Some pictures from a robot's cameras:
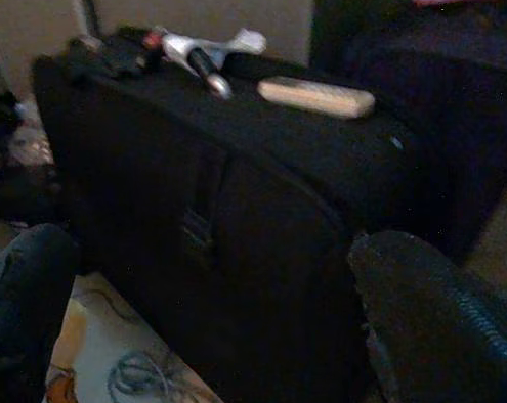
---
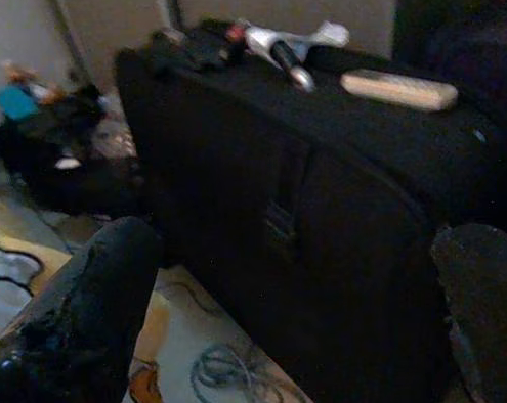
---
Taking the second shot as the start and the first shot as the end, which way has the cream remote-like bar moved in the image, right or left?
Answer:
left
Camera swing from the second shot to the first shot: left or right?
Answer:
right
